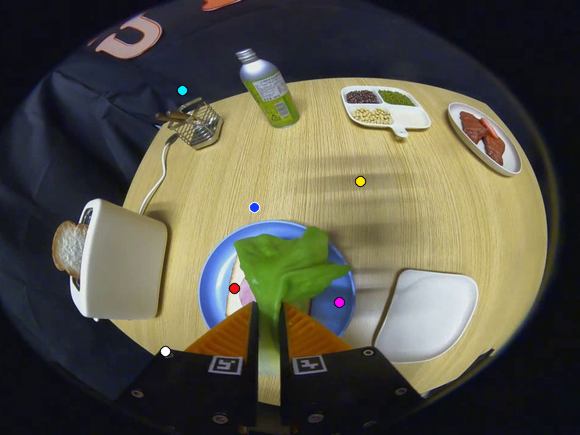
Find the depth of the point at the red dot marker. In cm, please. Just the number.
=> 22.9
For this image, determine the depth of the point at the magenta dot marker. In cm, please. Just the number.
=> 19.7
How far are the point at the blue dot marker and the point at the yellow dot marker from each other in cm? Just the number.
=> 16.4
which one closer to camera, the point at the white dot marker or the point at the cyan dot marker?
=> point at the white dot marker
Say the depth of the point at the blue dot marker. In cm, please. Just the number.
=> 30.1
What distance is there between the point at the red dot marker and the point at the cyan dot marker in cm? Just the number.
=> 88.2
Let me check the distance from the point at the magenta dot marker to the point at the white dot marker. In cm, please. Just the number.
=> 18.5
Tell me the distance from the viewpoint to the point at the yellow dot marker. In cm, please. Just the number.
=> 26.5
